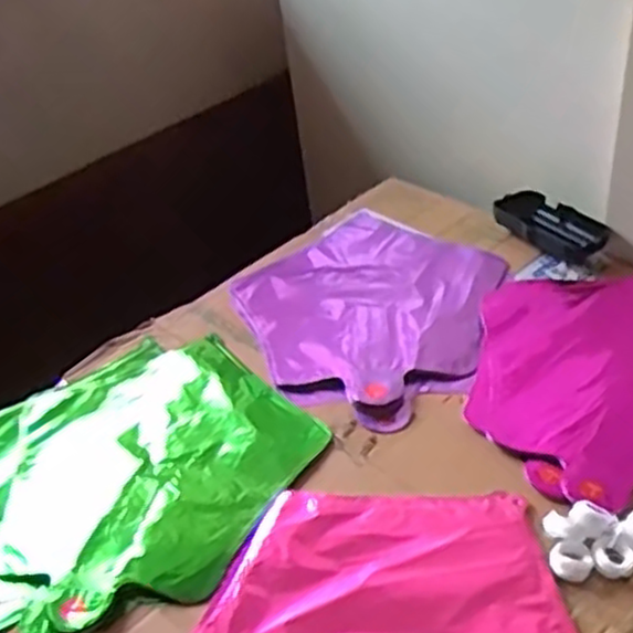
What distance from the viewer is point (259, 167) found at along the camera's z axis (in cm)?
109.7

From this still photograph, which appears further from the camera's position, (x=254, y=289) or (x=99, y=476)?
(x=254, y=289)

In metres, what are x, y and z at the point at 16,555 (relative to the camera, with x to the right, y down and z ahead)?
(-0.207, 0.164, 0.554)

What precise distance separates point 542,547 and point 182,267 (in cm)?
72.5

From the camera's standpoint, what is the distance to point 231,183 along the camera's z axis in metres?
1.089

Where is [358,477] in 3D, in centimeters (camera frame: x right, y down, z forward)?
(2.9, 11.3, 56.4)

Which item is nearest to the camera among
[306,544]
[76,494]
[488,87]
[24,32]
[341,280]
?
[306,544]

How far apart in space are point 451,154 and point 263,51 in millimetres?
341

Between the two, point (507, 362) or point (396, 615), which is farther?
point (507, 362)

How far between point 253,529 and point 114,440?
15.4 cm

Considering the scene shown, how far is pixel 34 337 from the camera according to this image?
3.407ft

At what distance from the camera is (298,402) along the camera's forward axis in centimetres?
63.5

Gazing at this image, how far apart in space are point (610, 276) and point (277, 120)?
0.520 meters

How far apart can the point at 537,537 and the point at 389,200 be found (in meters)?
0.455

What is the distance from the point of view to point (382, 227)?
826mm

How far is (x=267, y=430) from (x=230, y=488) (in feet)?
0.196

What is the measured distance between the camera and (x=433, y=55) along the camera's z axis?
1255 millimetres

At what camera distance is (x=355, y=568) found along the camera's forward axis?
0.501 meters

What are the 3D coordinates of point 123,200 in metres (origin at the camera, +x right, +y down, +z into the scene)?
(-0.237, -0.140, 1.026)

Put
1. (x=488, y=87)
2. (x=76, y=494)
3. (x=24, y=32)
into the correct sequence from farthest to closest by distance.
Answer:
(x=488, y=87) → (x=24, y=32) → (x=76, y=494)

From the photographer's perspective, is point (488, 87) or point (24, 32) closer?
point (24, 32)

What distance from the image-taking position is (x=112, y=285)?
42.08 inches

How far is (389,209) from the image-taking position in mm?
857
